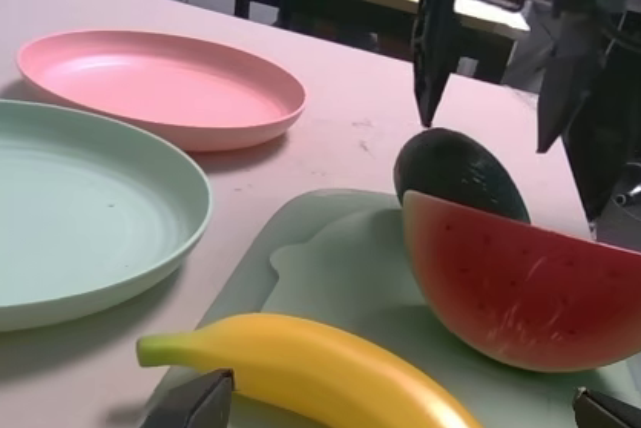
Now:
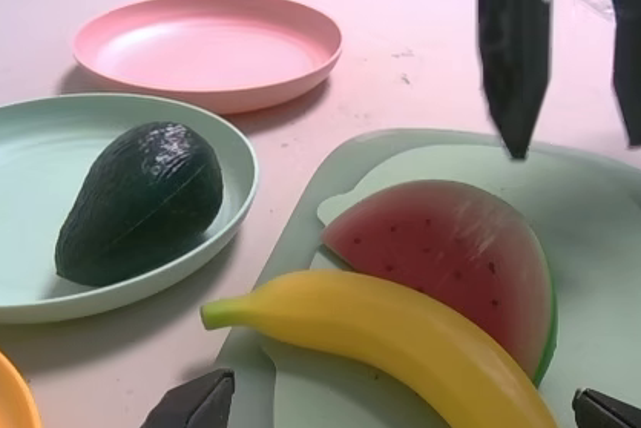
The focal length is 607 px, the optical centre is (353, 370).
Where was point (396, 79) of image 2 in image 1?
[355, 144]
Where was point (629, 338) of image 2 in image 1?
hidden
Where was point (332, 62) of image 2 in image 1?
[293, 117]
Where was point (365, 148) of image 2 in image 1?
[323, 202]
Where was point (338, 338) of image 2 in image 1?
[292, 391]
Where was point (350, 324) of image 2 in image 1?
[307, 377]
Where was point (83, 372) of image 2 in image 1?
out of view
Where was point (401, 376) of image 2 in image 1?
out of view
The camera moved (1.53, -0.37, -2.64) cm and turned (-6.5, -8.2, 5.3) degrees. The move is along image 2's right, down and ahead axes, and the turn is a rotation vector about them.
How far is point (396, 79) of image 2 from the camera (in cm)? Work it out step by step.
Same point in image 1: (355, 144)
Lens distortion: small
Corrected for the turn = (355, 144) rotated by (6.5, 8.2, -5.3) degrees = (419, 56)
Disparity in x = 419 - 396 = 23 px
Pixels from centre = 419 - 353 = 66 px
Depth = (focal length * move right - pixels from centre * move ahead) / disparity = (607 * 1.53 - 66 * (-2.64)) / 23 = (928.71 - (-174.24)) / 23 = 1102.95 / 23 = 48.0 cm
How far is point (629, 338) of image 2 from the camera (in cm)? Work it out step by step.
Same point in image 1: hidden, so can't triangulate
Depth ≈ 28.0 cm
